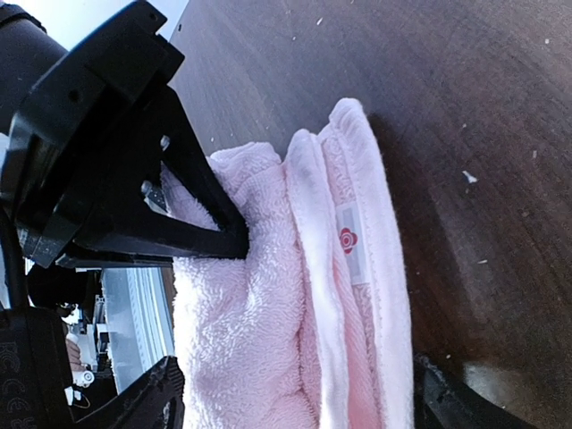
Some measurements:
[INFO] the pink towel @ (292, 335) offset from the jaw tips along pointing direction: 18 mm
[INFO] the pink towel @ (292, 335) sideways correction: left by 1 mm
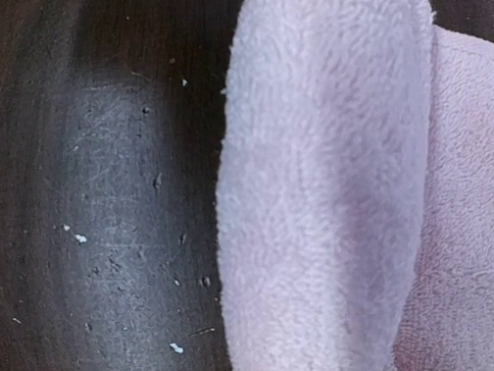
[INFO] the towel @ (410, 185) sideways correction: right by 16 mm
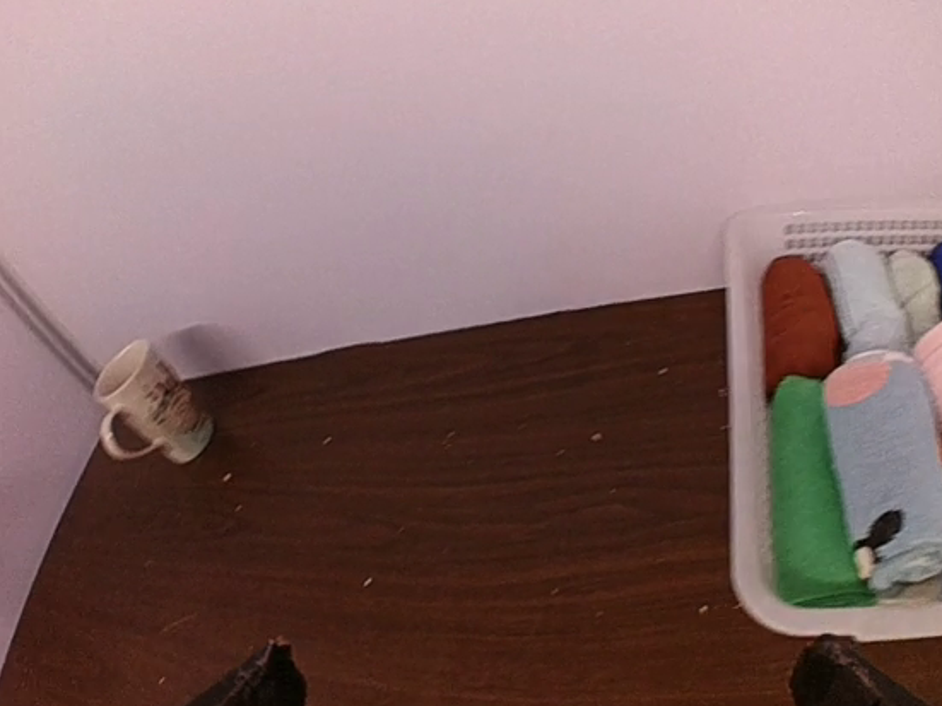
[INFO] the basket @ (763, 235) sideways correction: right by 180 mm
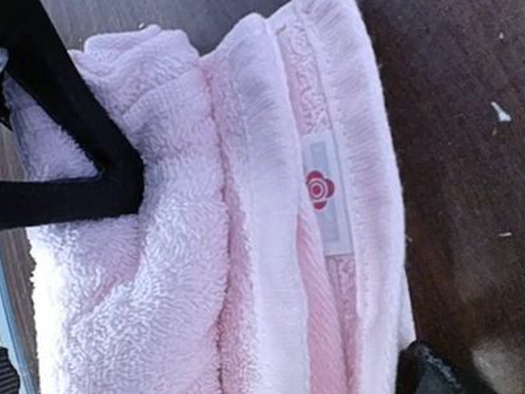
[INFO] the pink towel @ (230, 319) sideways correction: right by 6 mm
